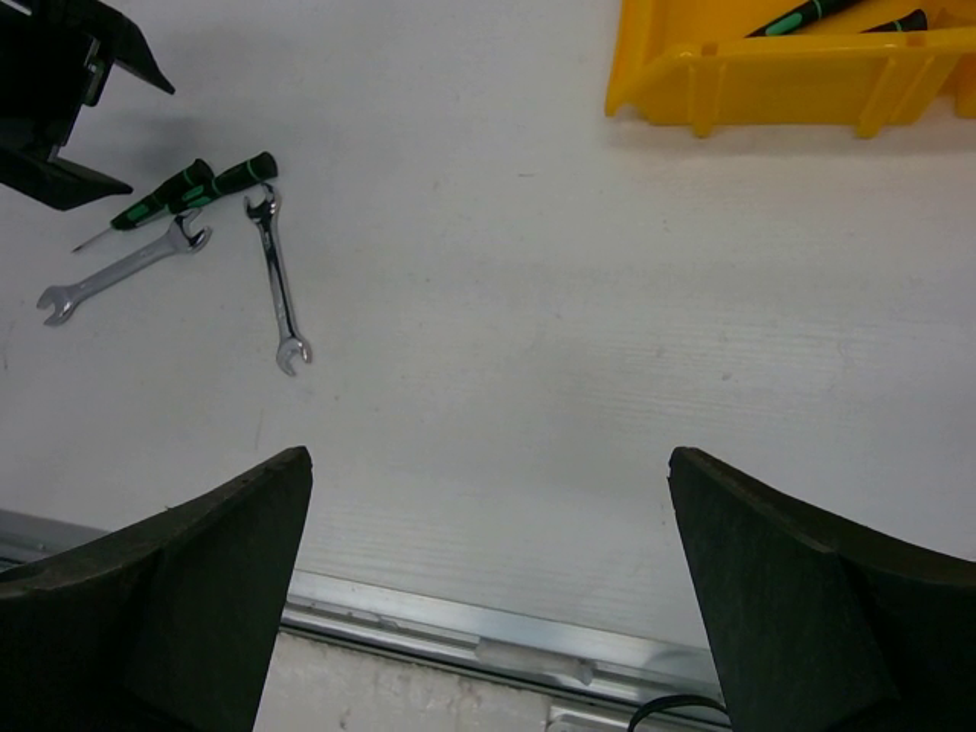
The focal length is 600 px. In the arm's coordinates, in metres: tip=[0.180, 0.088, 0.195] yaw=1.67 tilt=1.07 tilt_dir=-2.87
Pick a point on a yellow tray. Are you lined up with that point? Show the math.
Yellow tray: at (690, 67)
Where the gripper would land if lowered vertically: (599, 481)
Gap right in the image ≈ 0.064 m
Gap up in the image ≈ 0.201 m
Image right, in the arm's axes = (cos(yaw), sin(yaw)) = (cos(1.67), sin(1.67)) = (-0.099, 0.995)
Image up, in the arm's axes = (-sin(yaw), cos(yaw)) = (-0.995, -0.099)
Move = gap right × image right + gap up × image up = 0.064 × (-0.099, 0.995) + 0.201 × (-0.995, -0.099) = (-0.206, 0.044) m
New position = tip + move = (0.180, 0.088) + (-0.206, 0.044) = (-0.026, 0.132) m
Distance to move = √((-0.206)² + 0.044²) = 0.211 m
Lined up (within 0.02 m)? 0.211 ≥ 0.02, so no
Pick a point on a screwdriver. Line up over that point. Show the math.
Screwdriver: at (199, 174)
Where the gripper would land if lowered vertically: (599, 481)
Gap right in the image ≈ -0.288 m
Gap up in the image ≈ 0.232 m
Image right, in the arm's axes = (cos(yaw), sin(yaw)) = (cos(1.67), sin(1.67)) = (-0.099, 0.995)
Image up, in the arm's axes = (-sin(yaw), cos(yaw)) = (-0.995, -0.099)
Move = gap right × image right + gap up × image up = -0.288 × (-0.099, 0.995) + 0.232 × (-0.995, -0.099) = (-0.202, -0.310) m
New position = tip + move = (0.180, 0.088) + (-0.202, -0.310) = (-0.022, -0.222) m
Distance to move = √((-0.202)² + (-0.310)²) = 0.370 m
Lined up already (within 0.02 m)? 0.370 ≥ 0.02, so no
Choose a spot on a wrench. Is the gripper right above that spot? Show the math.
Wrench: at (263, 214)
Where the gripper would land if lowered vertically: (599, 481)
Gap right in the image ≈ -0.237 m
Gap up in the image ≈ 0.197 m
Image right, in the arm's axes = (cos(yaw), sin(yaw)) = (cos(1.67), sin(1.67)) = (-0.099, 0.995)
Image up, in the arm's axes = (-sin(yaw), cos(yaw)) = (-0.995, -0.099)
Move = gap right × image right + gap up × image up = -0.237 × (-0.099, 0.995) + 0.197 × (-0.995, -0.099) = (-0.173, -0.255) m
New position = tip + move = (0.180, 0.088) + (-0.173, -0.255) = (0.007, -0.167) m
Distance to move = √((-0.173)² + (-0.255)²) = 0.308 m
Lined up (within 0.02 m)? 0.308 ≥ 0.02, so no
